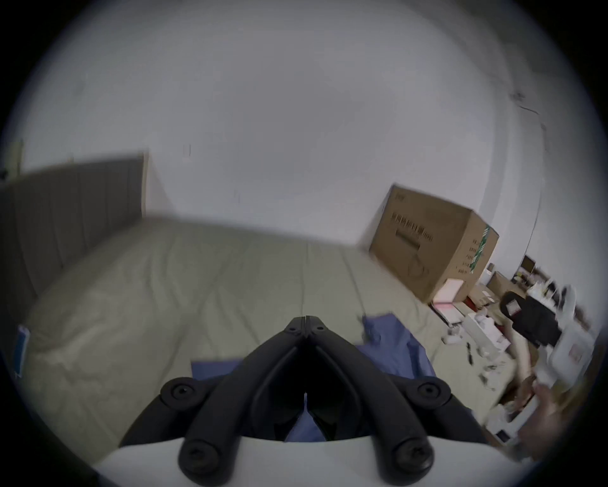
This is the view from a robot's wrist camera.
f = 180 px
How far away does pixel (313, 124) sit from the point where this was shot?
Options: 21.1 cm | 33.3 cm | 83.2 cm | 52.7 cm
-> 83.2 cm
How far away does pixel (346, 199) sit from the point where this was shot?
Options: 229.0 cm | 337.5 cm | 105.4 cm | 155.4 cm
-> 105.4 cm
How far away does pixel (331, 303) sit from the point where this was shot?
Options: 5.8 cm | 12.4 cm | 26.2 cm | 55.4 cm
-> 55.4 cm
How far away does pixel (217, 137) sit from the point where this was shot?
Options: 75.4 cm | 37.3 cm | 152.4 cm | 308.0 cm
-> 75.4 cm
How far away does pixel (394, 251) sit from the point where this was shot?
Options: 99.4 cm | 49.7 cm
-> 99.4 cm
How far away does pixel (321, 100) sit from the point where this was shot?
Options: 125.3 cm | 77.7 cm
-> 77.7 cm
